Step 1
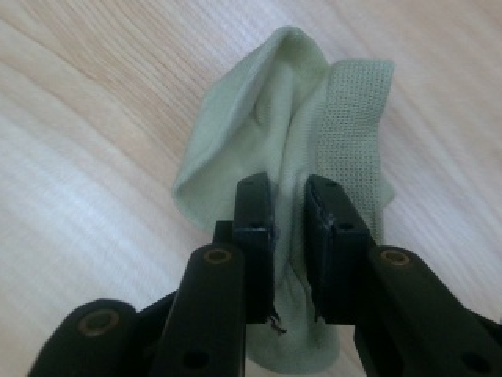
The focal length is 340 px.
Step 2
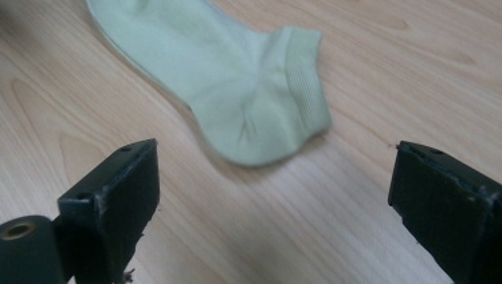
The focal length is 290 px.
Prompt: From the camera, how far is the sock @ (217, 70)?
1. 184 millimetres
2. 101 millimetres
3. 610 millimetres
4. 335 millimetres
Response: 1.

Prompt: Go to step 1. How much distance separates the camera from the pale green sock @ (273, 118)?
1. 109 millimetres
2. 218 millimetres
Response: 1.

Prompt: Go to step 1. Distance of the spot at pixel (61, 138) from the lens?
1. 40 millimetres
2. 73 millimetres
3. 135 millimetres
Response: 3.

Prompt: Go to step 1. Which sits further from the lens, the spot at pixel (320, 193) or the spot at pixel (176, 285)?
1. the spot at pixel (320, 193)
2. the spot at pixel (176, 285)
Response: 2.

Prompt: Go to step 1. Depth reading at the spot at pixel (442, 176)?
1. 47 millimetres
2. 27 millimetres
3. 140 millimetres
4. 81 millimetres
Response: 3.

